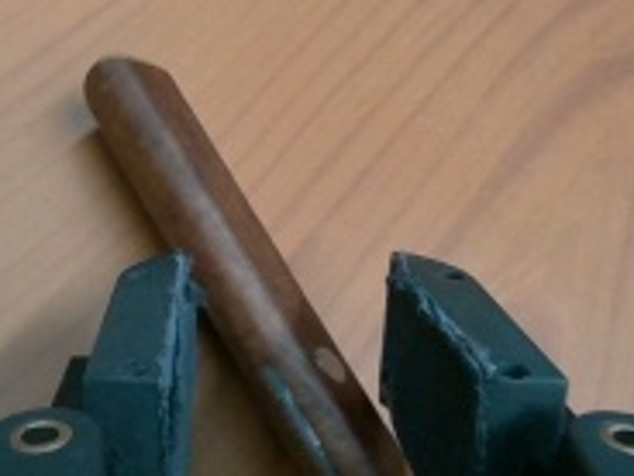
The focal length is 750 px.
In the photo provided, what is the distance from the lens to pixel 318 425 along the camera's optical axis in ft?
0.301

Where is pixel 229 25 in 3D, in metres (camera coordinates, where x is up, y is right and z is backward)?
(0.044, -0.019, -0.157)

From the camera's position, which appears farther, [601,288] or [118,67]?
[601,288]

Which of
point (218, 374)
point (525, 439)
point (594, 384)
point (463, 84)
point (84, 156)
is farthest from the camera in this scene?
point (463, 84)

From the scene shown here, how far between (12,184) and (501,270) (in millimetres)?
93

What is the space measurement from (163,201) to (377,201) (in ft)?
0.188

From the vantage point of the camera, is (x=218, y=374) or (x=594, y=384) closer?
(x=218, y=374)

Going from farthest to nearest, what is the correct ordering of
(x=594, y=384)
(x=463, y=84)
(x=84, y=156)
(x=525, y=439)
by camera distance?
(x=463, y=84)
(x=594, y=384)
(x=84, y=156)
(x=525, y=439)

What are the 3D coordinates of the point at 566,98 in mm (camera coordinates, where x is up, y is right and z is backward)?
(33, 59, -189)

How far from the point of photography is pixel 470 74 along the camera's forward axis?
18.0 cm

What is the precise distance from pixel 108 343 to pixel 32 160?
59 millimetres

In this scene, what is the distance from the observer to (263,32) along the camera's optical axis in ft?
0.524

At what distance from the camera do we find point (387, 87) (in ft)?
0.546

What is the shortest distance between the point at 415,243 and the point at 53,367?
0.238 feet

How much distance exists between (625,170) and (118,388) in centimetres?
14.8

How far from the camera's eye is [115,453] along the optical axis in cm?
7.0

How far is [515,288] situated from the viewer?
15.2 cm

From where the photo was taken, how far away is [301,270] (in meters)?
0.133

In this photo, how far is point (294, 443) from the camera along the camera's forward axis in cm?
9.3

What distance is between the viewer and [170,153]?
10.2 cm

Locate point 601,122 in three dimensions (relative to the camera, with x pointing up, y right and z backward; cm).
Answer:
(2.7, 6.7, -19.0)

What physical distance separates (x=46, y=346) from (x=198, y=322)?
0.081 ft

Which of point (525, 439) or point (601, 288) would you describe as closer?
point (525, 439)
